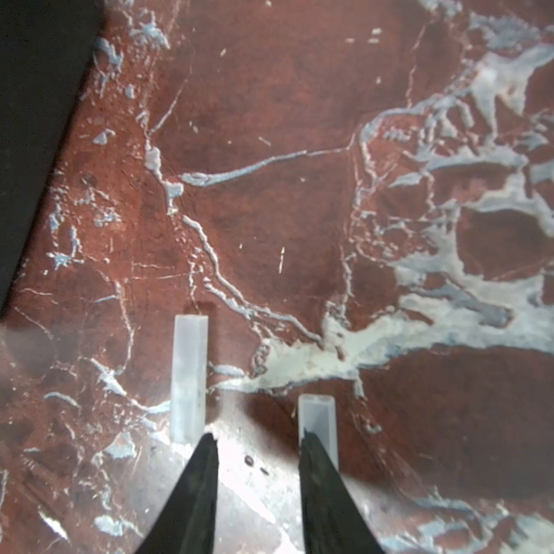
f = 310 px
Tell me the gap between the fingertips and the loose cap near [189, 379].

Approx. 3.1cm.

